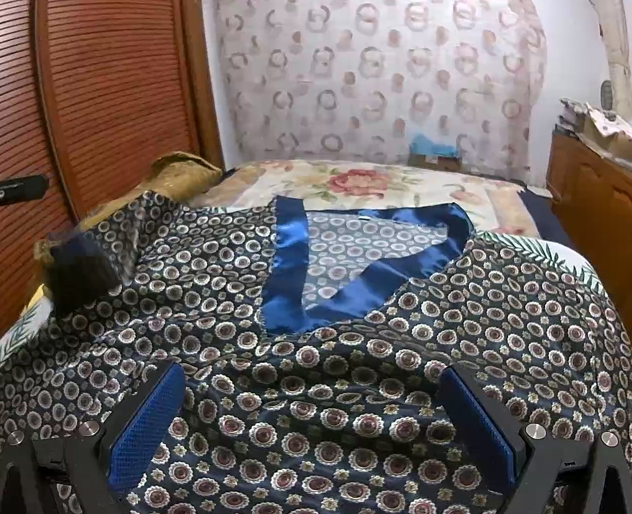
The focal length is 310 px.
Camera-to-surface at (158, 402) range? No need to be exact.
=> Somewhere near 8 centimetres.
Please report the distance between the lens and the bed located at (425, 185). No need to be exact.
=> It's about 117 centimetres away.
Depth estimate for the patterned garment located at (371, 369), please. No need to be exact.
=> 18 centimetres, roughly.
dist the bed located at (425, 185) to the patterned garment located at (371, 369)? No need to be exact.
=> I get 113 centimetres.
